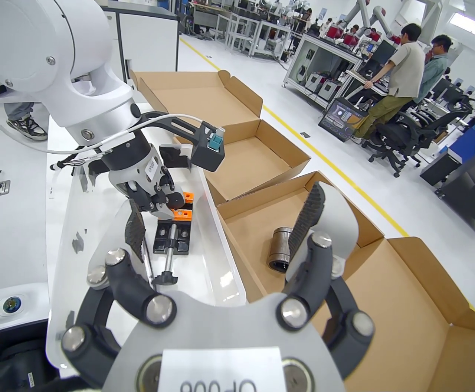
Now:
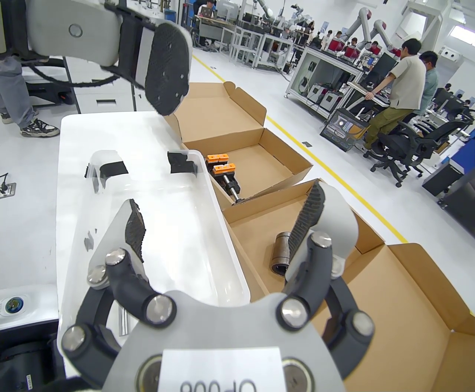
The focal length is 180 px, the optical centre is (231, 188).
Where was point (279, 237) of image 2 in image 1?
[276, 232]
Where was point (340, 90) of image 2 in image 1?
[339, 78]
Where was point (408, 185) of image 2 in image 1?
[406, 175]
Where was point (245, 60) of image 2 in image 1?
[242, 48]
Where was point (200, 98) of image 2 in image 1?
[194, 88]
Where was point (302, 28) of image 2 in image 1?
[300, 14]
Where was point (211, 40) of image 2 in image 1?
[206, 28]
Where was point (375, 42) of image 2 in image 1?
[374, 29]
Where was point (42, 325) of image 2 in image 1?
[41, 324]
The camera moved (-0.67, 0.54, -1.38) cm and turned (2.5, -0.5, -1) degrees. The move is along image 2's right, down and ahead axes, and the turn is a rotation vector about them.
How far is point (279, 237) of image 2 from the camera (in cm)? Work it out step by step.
Same point in image 1: (276, 232)
Lens distortion: small
Corrected for the turn = (276, 232) rotated by (-2.5, 0.5, 1) degrees = (277, 241)
Shift in y = 241 − 237 = 4 px, too small to triangulate
Depth by eye ≈ 35.7 cm
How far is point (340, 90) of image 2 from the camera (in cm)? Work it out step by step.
Same point in image 1: (339, 78)
Lens distortion: too large to triangulate
Depth by eye ≈ 308.4 cm
